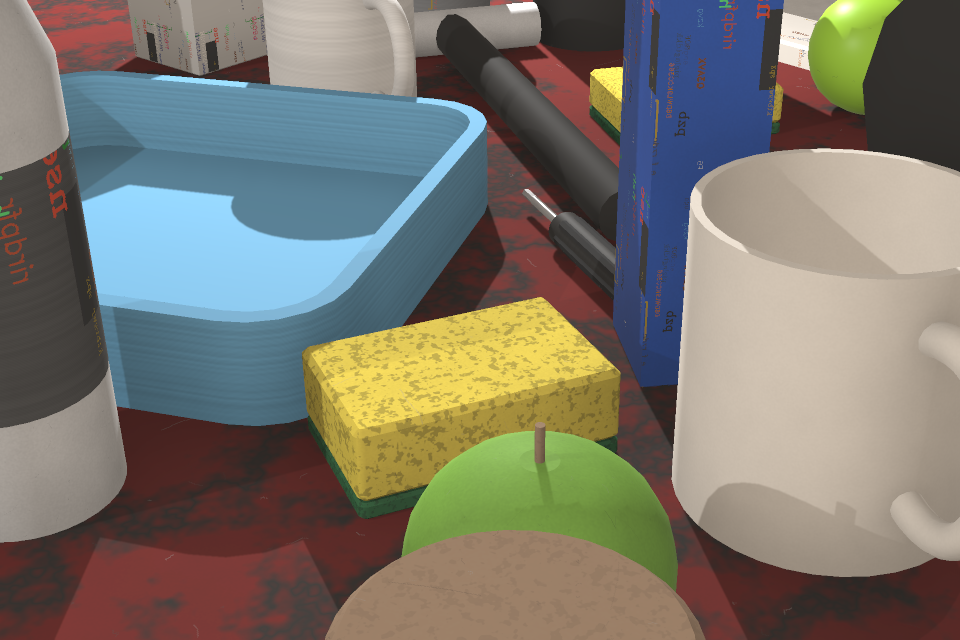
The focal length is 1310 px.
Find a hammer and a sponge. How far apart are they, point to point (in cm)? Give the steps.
Hammer: at (522, 98), depth ≈ 66.5 cm
Sponge: at (450, 395), depth ≈ 40.0 cm
Difference in the image plane ≈ 13.9 cm
Depth difference = 66.5 - 40.0 = 26.5 cm
Distance = √(difference in the image plane² + depth difference²) = √(13.9² + 26.5²) = 29.9 cm
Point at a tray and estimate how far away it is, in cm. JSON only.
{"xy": [260, 228], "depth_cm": 58.0}
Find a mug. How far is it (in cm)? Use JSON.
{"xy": [342, 45], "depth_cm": 65.2}
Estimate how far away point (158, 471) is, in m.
0.422
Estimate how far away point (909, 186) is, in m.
0.398
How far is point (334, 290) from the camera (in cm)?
44.5
